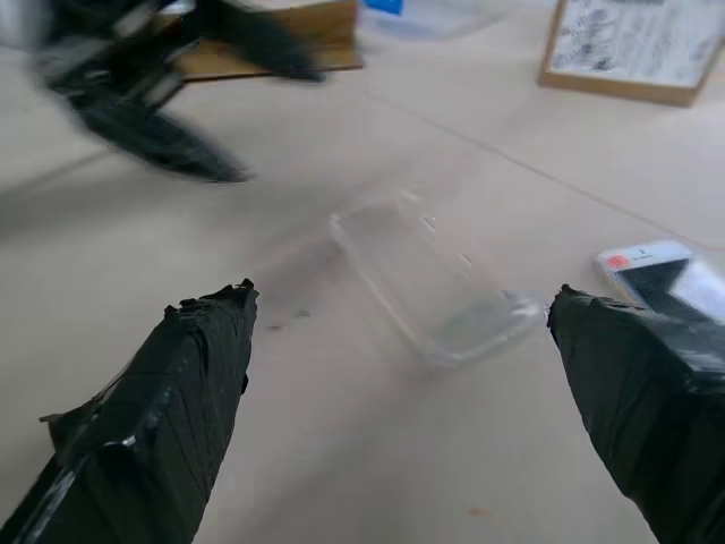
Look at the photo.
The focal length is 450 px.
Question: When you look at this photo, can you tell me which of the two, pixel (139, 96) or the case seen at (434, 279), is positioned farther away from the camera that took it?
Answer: Looks like the case seen at (434, 279).

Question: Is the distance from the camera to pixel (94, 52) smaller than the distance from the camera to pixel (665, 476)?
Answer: No.

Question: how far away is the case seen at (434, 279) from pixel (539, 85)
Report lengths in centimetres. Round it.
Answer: Looks like 28 cm.

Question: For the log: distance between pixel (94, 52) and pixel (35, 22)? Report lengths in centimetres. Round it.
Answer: My estimate is 2 cm.

